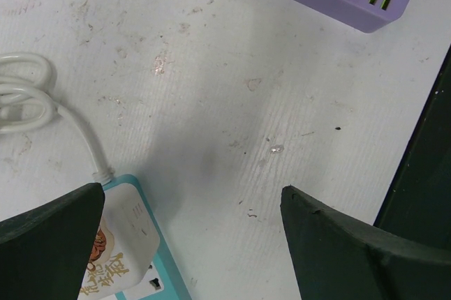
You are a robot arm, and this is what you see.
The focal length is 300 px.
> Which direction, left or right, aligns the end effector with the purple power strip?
right
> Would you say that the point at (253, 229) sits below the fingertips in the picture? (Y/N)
Y
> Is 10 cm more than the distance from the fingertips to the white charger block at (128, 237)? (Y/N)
Y
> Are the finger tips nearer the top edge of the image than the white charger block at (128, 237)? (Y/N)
Y
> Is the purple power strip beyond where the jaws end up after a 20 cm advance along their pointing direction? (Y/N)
N
